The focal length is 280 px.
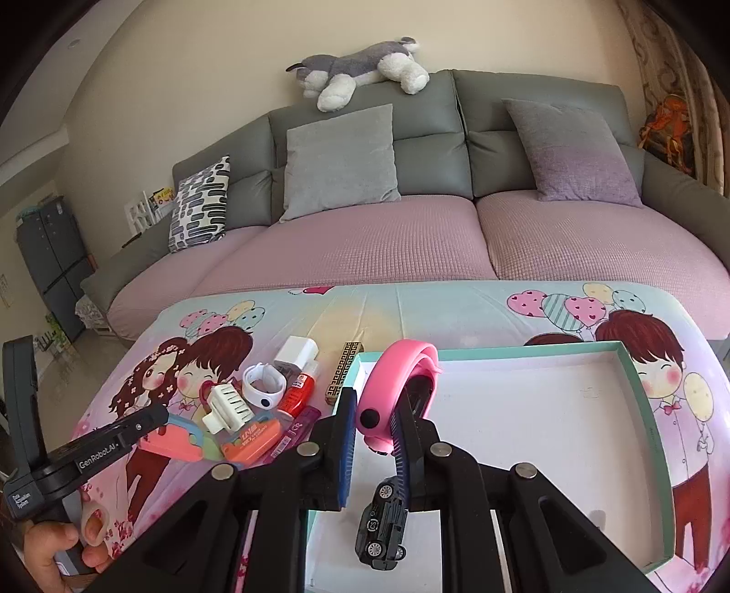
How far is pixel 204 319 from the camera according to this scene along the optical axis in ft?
1.561

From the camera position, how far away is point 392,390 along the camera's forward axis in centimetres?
10.8

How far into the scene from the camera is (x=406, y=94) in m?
0.758

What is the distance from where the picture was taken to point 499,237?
0.546 m

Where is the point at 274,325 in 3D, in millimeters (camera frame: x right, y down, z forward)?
(-145, 6, 410)

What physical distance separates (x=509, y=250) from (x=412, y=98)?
2.381 feet

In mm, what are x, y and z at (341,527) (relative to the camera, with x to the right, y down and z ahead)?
(-23, 164, 179)

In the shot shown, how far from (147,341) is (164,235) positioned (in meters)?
1.101

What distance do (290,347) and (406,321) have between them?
14.9 centimetres

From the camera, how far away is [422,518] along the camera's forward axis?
0.173 meters

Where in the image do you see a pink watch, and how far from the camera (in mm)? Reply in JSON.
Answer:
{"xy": [402, 365], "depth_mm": 114}

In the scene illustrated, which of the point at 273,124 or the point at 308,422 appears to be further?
the point at 273,124

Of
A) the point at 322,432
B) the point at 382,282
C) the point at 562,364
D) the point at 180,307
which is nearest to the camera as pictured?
the point at 322,432

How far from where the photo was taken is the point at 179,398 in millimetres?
333

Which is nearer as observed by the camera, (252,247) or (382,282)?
(382,282)

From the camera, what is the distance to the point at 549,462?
0.176m

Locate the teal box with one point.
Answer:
[635, 380]

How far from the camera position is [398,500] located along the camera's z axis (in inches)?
6.62

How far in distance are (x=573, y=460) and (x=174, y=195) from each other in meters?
2.271
